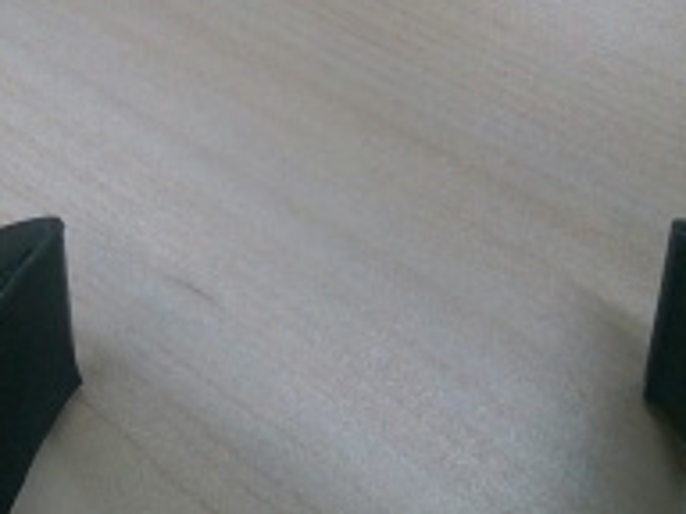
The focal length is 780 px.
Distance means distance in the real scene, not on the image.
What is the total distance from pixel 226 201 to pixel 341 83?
2.9cm

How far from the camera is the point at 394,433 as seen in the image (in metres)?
0.106

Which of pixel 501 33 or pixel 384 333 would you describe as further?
pixel 501 33

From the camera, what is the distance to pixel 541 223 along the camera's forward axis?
0.407ft

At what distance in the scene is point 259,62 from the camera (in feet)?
0.424

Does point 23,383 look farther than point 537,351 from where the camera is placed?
No

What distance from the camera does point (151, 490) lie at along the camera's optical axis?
3.95 inches

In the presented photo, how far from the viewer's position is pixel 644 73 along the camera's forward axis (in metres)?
0.137

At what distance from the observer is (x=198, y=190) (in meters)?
0.118

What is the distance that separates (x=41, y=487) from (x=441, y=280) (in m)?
0.063

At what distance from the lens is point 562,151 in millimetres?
129

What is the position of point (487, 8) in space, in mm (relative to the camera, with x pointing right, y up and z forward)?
(26, 45, 139)

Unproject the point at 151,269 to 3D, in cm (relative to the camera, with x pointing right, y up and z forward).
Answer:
(-2.8, -0.2, 11.3)

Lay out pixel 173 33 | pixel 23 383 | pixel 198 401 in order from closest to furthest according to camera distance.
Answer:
1. pixel 23 383
2. pixel 198 401
3. pixel 173 33

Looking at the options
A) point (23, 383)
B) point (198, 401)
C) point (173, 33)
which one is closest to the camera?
point (23, 383)

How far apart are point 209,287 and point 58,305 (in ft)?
0.100

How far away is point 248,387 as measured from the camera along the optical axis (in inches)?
4.20

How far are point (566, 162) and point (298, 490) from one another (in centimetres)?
6.8

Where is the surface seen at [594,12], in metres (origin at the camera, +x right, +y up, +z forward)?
(0.045, 0.044, 0.141)

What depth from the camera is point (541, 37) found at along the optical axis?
0.451 ft

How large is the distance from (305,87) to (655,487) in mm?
78

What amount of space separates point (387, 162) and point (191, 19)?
0.142ft

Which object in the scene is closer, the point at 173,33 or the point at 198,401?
the point at 198,401
